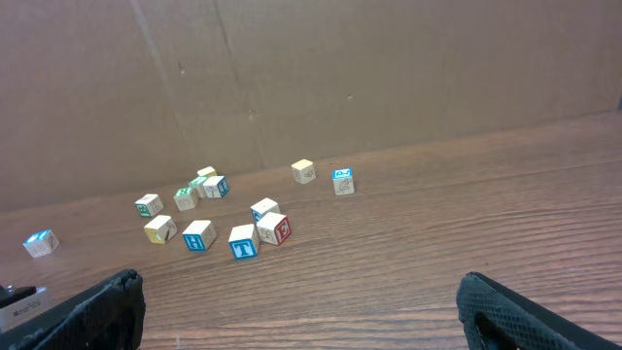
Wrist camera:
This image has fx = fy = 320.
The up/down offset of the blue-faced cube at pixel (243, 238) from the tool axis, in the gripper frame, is 16.6 cm down.
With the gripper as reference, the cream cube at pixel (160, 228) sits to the left.
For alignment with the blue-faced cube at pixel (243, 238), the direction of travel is left.
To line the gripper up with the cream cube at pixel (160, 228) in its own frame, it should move 22.2 cm left and 19.8 cm down.
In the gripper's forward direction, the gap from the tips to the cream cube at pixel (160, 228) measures 31.9 cm.
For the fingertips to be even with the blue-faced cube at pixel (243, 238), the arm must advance 25.2 cm.
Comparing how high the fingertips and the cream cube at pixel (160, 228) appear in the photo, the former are lower.
